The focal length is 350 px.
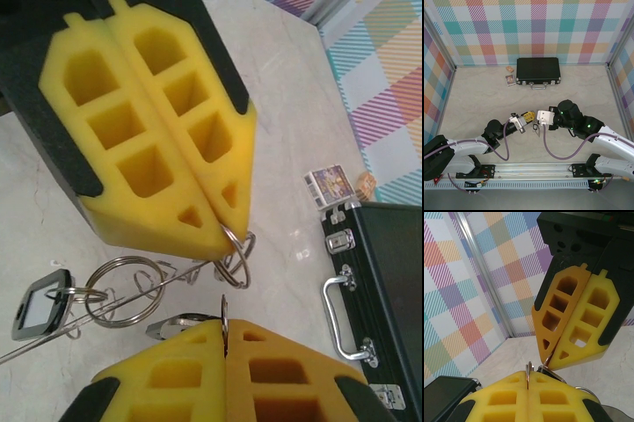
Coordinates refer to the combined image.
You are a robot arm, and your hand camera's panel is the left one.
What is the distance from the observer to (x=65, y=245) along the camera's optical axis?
0.307m

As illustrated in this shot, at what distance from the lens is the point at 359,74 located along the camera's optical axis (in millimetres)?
707

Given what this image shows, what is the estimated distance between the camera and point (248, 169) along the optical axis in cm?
9.0

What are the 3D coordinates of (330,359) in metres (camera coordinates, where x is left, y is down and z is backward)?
(-0.024, 0.030, -0.069)

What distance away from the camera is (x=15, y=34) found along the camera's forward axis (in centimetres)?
7.2

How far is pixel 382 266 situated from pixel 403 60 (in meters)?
0.427

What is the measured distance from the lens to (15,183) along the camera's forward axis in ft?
0.999

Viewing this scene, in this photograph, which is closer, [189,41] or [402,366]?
[189,41]

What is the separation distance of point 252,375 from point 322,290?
16.34 inches

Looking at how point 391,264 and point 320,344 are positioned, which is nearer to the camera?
point 320,344

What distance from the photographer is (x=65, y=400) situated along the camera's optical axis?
266 millimetres

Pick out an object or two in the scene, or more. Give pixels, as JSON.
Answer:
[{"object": "black tag", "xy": [38, 305]}]

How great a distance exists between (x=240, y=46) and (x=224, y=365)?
588mm

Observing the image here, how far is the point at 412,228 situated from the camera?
1.701ft

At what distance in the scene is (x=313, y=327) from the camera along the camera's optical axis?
42.7cm

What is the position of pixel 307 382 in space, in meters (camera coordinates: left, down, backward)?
(-0.018, 0.031, -0.062)

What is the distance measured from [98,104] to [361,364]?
47.7 cm

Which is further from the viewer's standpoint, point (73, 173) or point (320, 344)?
point (320, 344)
